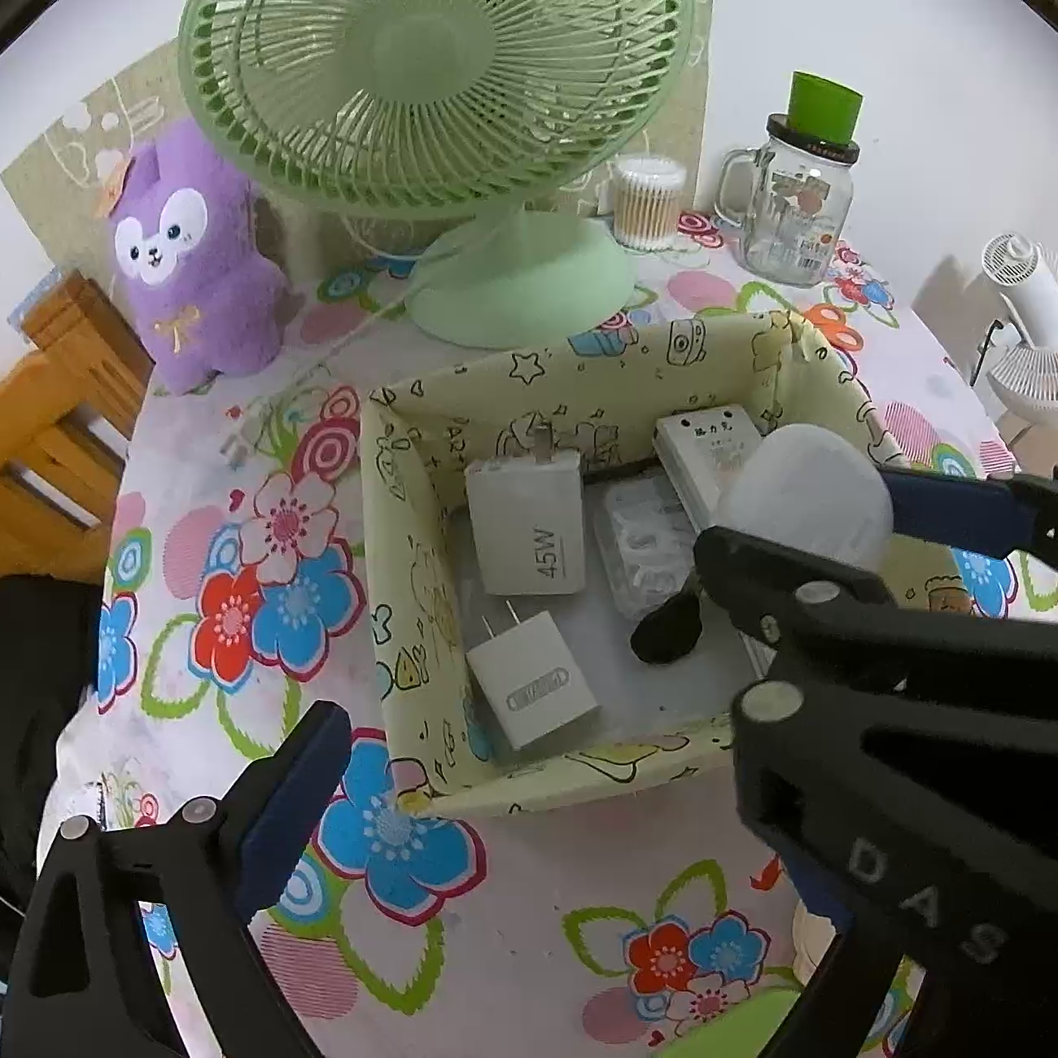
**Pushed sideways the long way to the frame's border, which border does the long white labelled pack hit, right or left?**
Left

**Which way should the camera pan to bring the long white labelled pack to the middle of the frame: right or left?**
Right

